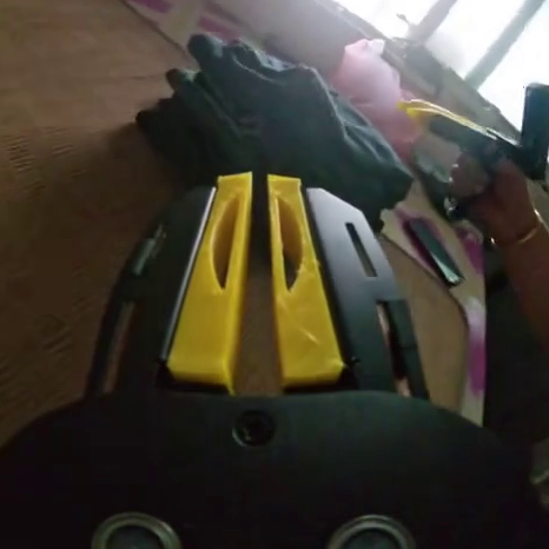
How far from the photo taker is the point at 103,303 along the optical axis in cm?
32.9

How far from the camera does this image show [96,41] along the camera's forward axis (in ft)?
1.79

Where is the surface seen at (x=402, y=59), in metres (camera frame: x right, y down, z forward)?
(0.509, -0.790, 1.029)

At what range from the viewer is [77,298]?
1.031 feet

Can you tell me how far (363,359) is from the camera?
0.07m

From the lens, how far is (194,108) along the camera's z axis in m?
0.43

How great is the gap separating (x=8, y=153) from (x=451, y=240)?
103.8cm

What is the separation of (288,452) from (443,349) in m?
0.62

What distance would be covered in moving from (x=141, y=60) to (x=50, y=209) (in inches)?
19.08

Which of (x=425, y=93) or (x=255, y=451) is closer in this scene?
(x=255, y=451)

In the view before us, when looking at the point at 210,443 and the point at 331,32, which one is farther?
the point at 331,32

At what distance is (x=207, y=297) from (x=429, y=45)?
4.905 feet

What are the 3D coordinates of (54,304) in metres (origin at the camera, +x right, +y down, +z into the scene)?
(-0.217, 0.043, 0.297)

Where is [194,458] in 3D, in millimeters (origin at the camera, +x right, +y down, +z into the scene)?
(-13, 32, 52)

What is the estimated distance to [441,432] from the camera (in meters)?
0.06

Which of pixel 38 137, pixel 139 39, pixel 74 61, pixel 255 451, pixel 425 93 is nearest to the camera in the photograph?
pixel 255 451

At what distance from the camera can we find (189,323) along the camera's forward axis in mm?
77

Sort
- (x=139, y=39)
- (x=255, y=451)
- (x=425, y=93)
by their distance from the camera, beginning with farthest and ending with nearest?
(x=425, y=93) → (x=139, y=39) → (x=255, y=451)

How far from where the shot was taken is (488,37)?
3.030ft

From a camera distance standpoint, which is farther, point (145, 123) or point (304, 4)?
point (304, 4)

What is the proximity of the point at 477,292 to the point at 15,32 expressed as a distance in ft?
4.08

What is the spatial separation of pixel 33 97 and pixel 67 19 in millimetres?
365

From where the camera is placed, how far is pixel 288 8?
110.4 centimetres
